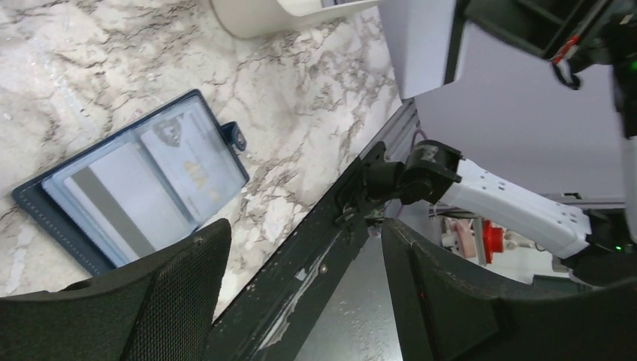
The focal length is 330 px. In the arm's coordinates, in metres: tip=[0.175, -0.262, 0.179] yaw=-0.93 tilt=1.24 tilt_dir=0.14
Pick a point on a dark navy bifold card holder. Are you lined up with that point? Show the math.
Dark navy bifold card holder: pixel (31, 197)
Spot straight below the gripper: (137, 223)
Offset right in the picture: about -0.060 m
Offset up in the picture: about 0.016 m
Picture right, in the arm's axes = (cos(yaw), sin(yaw)) = (cos(-0.93), sin(-0.93)) = (0.598, -0.802)
Picture up, in the arm's axes = (-sin(yaw), cos(yaw)) = (0.802, 0.598)
Move = offset right * picture right + offset up * picture up = -0.060 * (0.598, -0.802) + 0.016 * (0.802, 0.598) = (-0.023, 0.058) m
Goal = tip + move = (0.175, -0.262) + (-0.023, 0.058) = (0.152, -0.204) m
Length of the move = sqrt((-0.023)^2 + 0.058^2) = 0.062 m
Lined up (within 0.02 m)? 0.062 >= 0.02, so no
